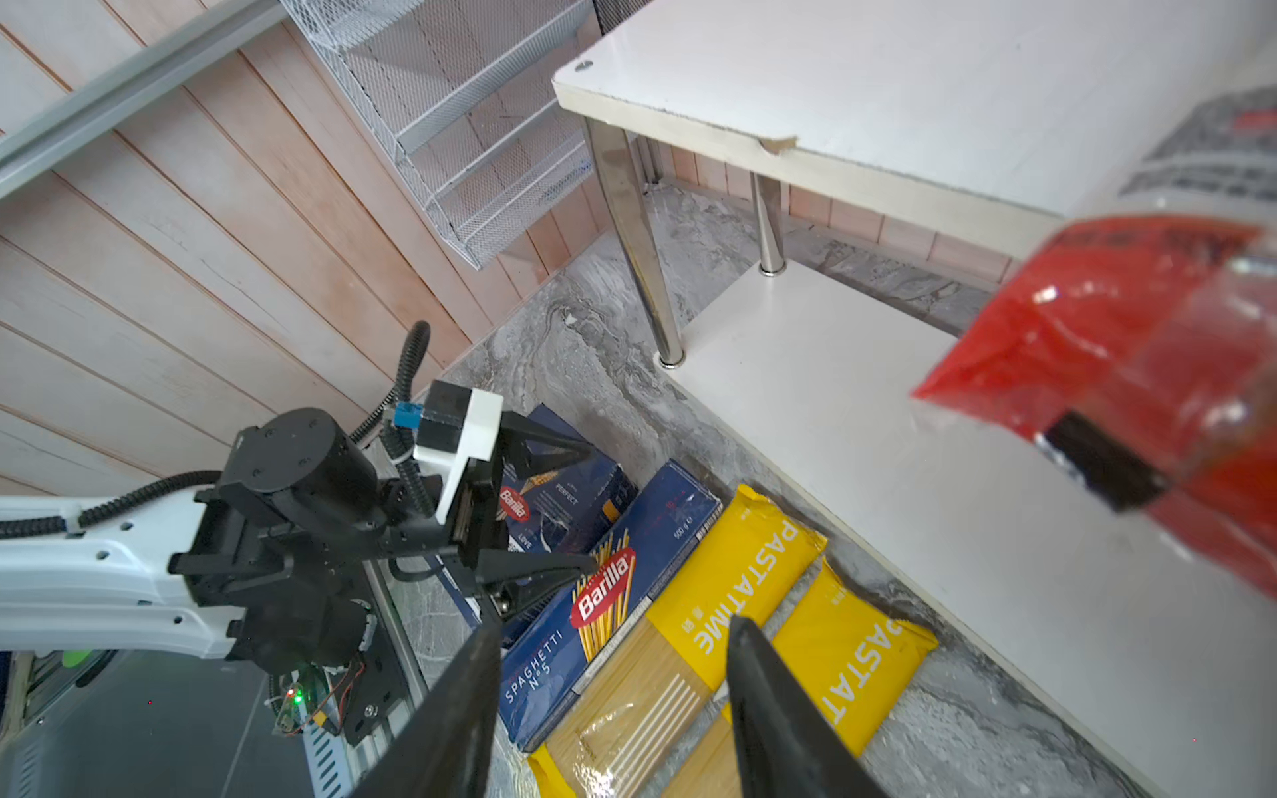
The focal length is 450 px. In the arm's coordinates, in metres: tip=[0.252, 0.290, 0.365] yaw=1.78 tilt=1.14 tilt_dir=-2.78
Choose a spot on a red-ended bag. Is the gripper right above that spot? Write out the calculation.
Red-ended bag: pixel (1119, 353)
Going straight down, the gripper lands at: (734, 719)
Gap right in the image ≈ 0.100 m
Gap up in the image ≈ 0.032 m
Image right, in the arm's axes = (cos(yaw), sin(yaw)) = (cos(1.78), sin(1.78)) = (-0.208, 0.978)
Image up, in the arm's axes = (-sin(yaw), cos(yaw)) = (-0.978, -0.208)
Move = gap right · image right + gap up · image up = 0.100 · (-0.208, 0.978) + 0.032 · (-0.978, -0.208) = (-0.052, 0.091) m
New position = tip + move = (0.252, 0.290) + (-0.052, 0.091) = (0.200, 0.381) m
Length of the move = √((-0.052)² + 0.091²) = 0.105 m
Lined up (within 0.02 m)? 0.105 ≥ 0.02, so no
